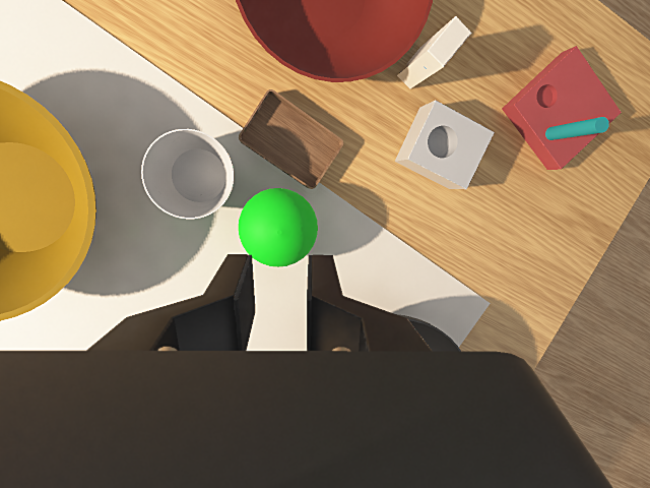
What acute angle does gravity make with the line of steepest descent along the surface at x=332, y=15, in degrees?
90°

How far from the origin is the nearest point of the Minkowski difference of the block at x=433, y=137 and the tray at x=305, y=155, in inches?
2 inches

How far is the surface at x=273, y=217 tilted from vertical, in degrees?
68°

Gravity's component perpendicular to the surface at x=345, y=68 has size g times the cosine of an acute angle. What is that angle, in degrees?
49°

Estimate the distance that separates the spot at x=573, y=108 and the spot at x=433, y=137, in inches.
5 inches

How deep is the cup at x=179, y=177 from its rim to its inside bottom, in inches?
2 inches

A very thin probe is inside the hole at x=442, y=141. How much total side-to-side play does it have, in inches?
1 inch

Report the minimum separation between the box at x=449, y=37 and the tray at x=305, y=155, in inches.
3 inches

